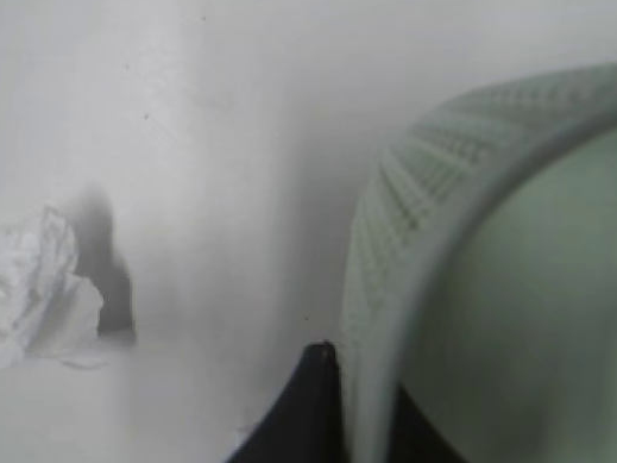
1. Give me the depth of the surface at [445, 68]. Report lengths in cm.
About 17cm.
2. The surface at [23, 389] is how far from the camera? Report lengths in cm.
Somewhere near 17cm.
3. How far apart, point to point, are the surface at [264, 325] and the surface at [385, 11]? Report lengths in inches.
Around 4in.
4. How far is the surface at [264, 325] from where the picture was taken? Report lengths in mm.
The depth is 175mm.
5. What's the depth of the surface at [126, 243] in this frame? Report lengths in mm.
The camera is 170mm from the surface at [126, 243].
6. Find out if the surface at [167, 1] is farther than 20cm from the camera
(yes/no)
No
